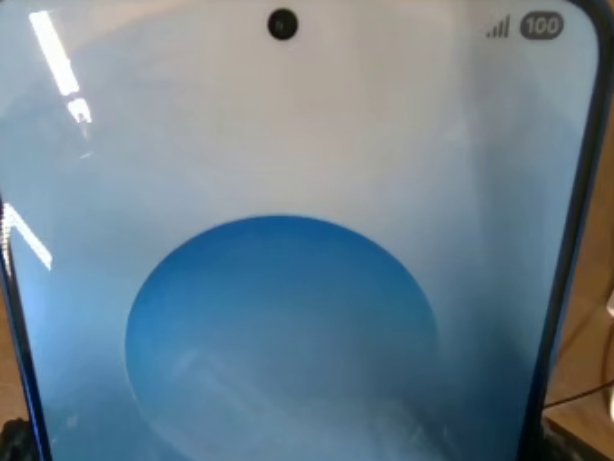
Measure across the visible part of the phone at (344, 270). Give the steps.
Real size ≈ 7.9 cm
Opposite edges: (1, 269), (572, 272)
Size in the image = sqrt((572 - 1)^2 + (272 - 269)^2) = 571 px
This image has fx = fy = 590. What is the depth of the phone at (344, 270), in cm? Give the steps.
Distance = focal length * real size / size in the image = 590 * 7.9 / 571 = 8.2 cm
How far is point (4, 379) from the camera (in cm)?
32.5
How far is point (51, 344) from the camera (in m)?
0.083
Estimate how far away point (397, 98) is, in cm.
7.4
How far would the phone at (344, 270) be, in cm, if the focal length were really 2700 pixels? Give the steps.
Distance = focal length * real size / size in the image = 2700 * 7.9 / 571 = 37.4 cm
